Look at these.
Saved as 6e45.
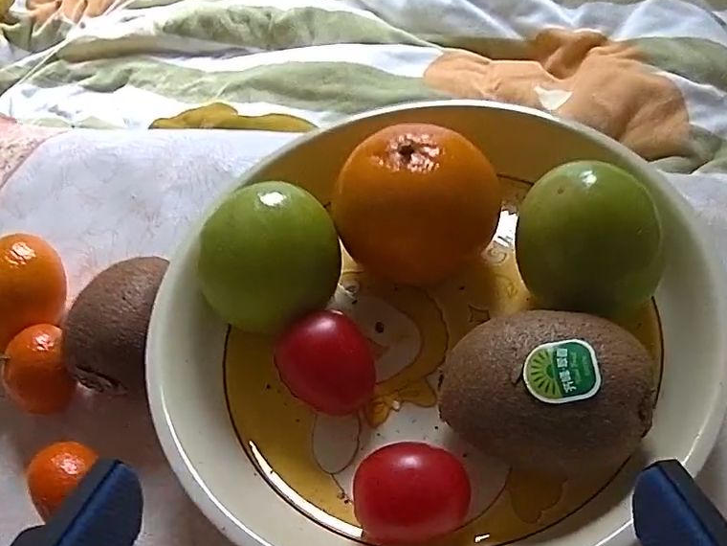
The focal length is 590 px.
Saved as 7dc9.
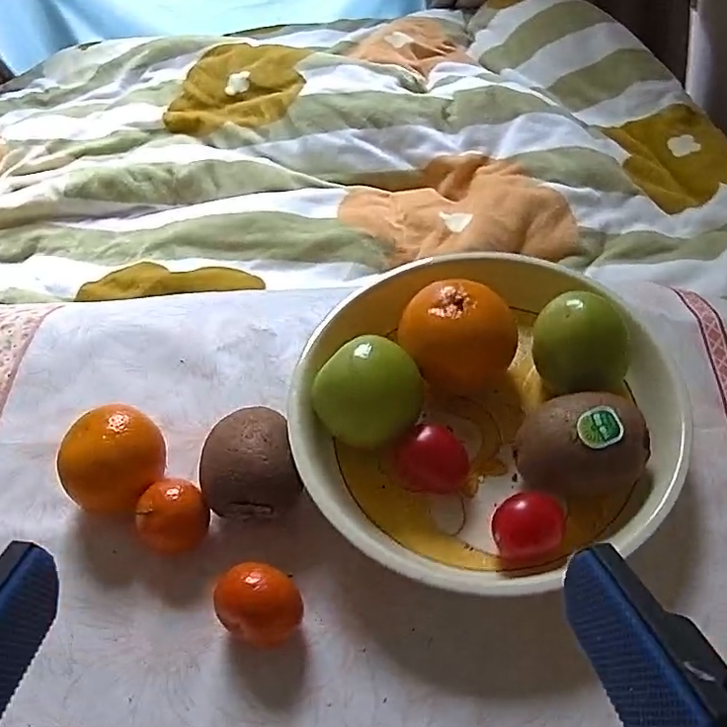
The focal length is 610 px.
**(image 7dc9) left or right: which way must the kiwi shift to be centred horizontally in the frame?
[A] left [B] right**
[B]

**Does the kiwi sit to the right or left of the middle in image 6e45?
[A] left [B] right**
[B]

